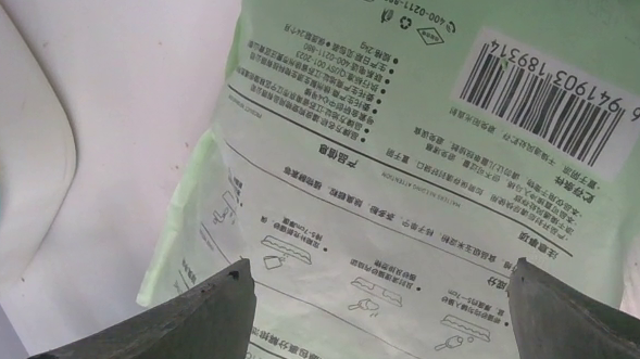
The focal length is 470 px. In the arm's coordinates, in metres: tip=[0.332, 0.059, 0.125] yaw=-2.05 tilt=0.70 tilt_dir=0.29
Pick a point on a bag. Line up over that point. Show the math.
Bag: pixel (484, 106)
Going straight down, the gripper lands at: (464, 197)
Error right in the image ≈ 0.004 m
Error up in the image ≈ 0.039 m
Image right, in the arm's axes = (cos(yaw), sin(yaw)) = (cos(-2.05), sin(-2.05)) = (-0.461, -0.887)
Image up, in the arm's axes = (-sin(yaw), cos(yaw)) = (0.887, -0.461)
Move = error right * image right + error up * image up = 0.004 * (-0.461, -0.887) + 0.039 * (0.887, -0.461) = (0.033, -0.022) m
Goal = tip + move = (0.332, 0.059) + (0.033, -0.022) = (0.365, 0.037) m
Distance to move = sqrt(0.033^2 + (-0.022)^2) = 0.040 m
Lined up already (within 0.02 m)? 0.040 >= 0.02, so no
